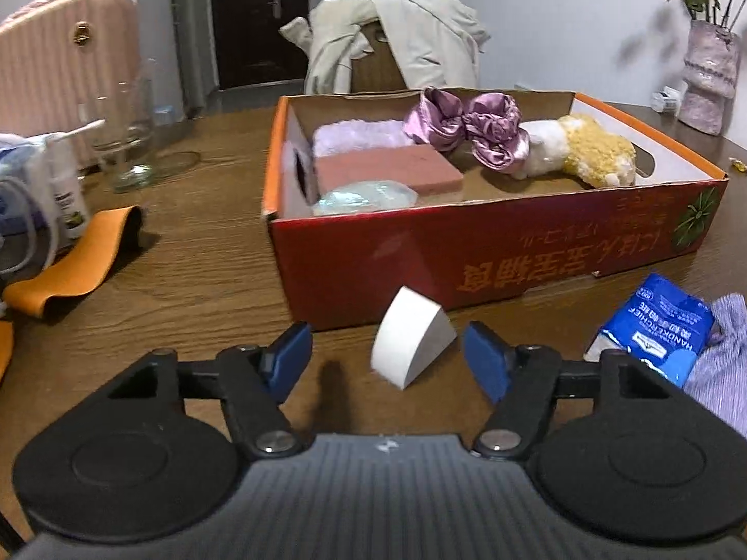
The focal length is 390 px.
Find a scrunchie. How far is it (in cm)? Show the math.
Position in the image: (437, 122)
Edges: (417, 104), (529, 142)
Span in the image = sqrt((529 - 417)^2 + (142 - 104)^2) = 118 px
Physical span ≈ 10.2 cm
Depth = focal length * physical span / span in the image = 390 * 10.2 / 118 = 33.7 cm
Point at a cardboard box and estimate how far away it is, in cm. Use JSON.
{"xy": [515, 235], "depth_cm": 18.3}
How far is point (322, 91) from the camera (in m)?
1.01
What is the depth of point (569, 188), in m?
0.33
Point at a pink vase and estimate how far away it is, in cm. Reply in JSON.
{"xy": [698, 115], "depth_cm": 59.2}
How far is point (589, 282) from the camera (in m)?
0.22
